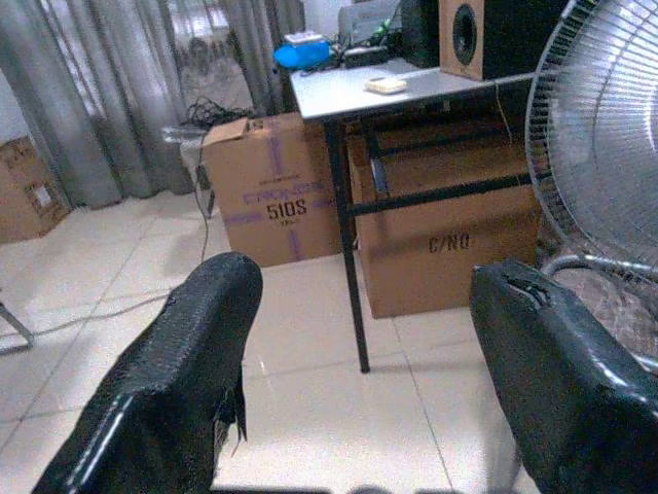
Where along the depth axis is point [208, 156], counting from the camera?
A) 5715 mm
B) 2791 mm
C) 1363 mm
C

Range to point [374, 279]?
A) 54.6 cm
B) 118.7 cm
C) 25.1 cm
B

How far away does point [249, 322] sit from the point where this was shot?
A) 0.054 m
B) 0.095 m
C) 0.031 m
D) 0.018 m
B

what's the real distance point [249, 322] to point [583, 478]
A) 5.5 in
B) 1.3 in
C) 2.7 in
C

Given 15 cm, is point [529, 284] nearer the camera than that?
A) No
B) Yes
B

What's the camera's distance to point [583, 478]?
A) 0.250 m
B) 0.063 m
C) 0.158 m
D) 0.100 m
B

